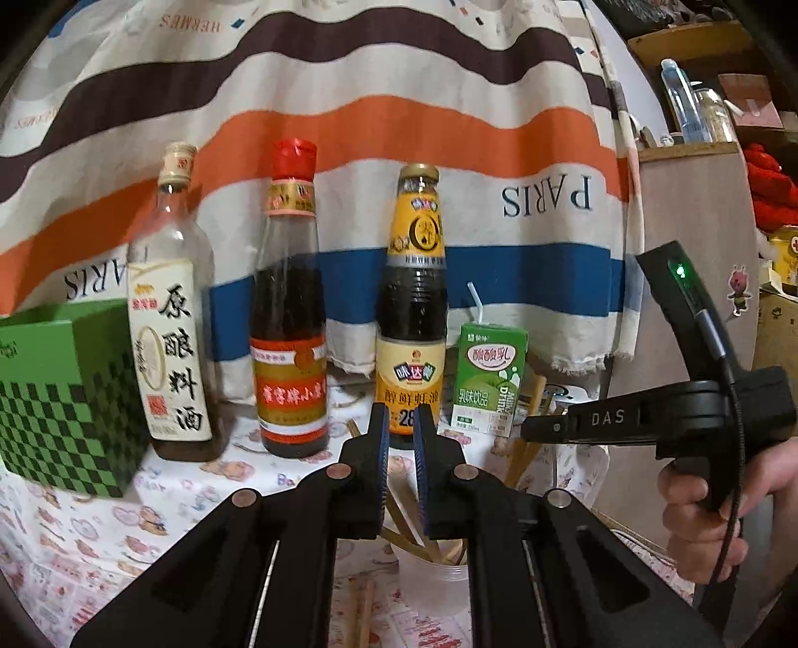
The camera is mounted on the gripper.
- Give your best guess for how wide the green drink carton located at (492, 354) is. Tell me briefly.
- It measures about 6.4 cm.
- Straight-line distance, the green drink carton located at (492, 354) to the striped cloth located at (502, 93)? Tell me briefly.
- roughly 30.3 cm
